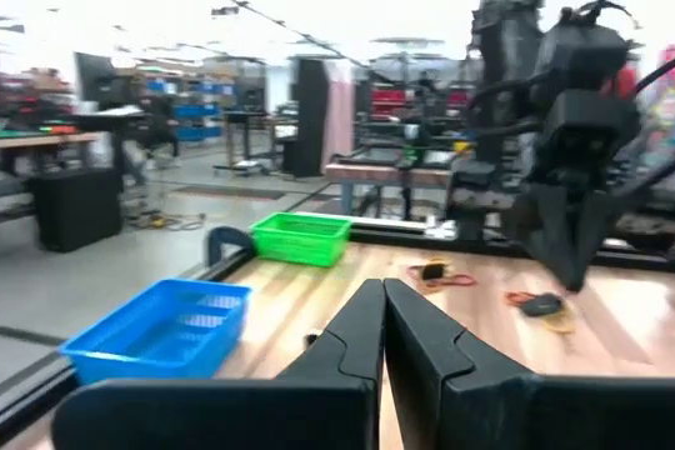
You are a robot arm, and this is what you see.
Prompt: How far off is the blue basket at pixel 166,338 from the fingertips in each gripper direction (centimetres)? Answer in JSON. Use signs: + is left and down and forward.
Response: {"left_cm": 21, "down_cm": 21, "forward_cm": 28}

